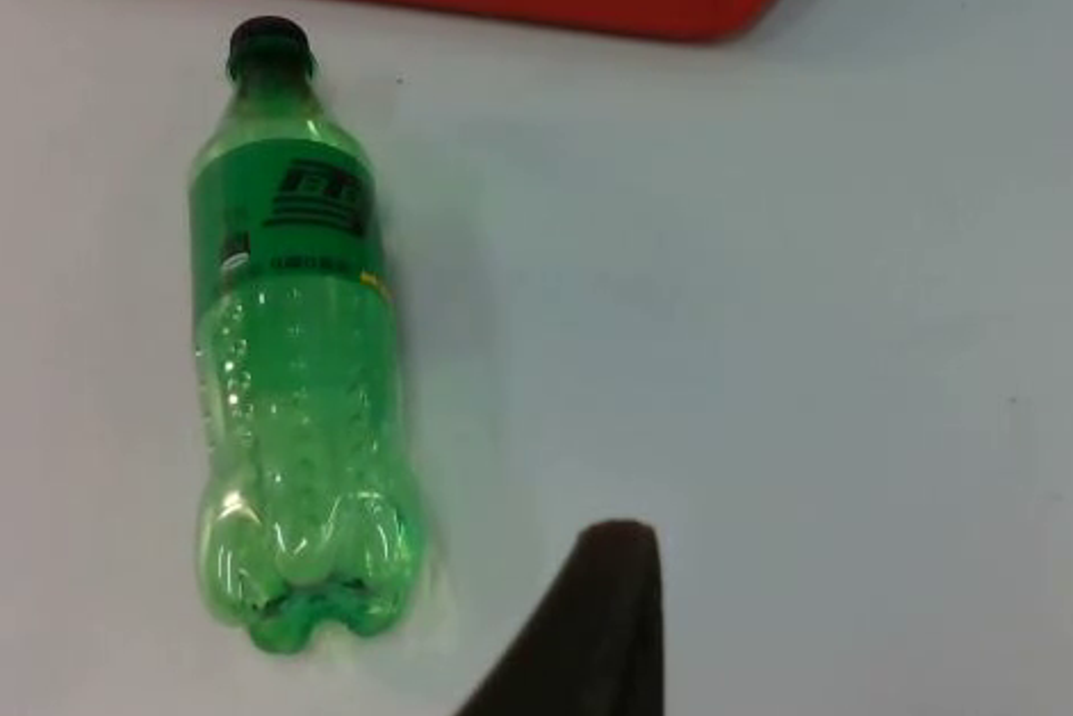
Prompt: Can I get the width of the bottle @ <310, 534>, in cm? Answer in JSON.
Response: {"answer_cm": 6}

